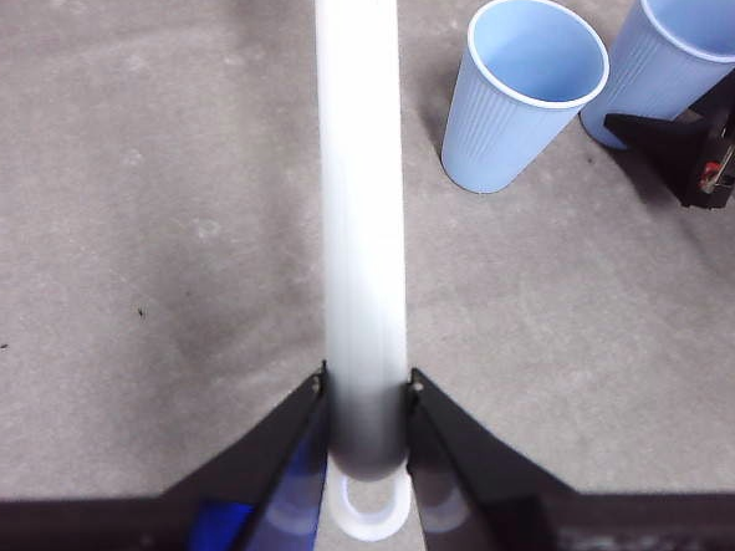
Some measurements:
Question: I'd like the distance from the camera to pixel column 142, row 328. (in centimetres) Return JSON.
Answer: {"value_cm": 32.9}

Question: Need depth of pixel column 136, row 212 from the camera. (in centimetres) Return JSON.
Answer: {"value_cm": 36.1}

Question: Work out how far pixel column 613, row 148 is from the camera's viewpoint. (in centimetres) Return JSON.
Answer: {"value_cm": 44.0}

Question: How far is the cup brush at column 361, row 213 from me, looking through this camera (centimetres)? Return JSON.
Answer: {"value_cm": 11.8}

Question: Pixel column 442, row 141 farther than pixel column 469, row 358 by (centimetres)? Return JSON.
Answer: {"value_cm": 7.1}

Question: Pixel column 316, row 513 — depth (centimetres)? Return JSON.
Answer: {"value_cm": 11.9}

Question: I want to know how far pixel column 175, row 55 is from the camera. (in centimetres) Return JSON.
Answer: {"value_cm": 41.9}

